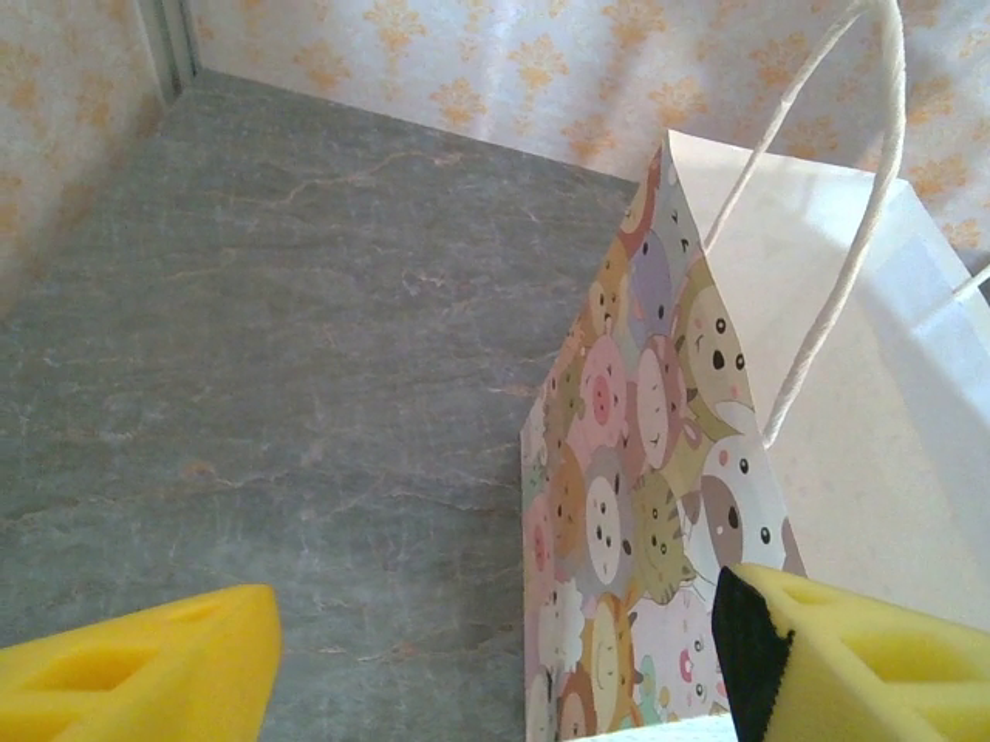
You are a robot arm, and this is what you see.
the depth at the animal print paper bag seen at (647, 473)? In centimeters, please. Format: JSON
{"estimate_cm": 24.5}
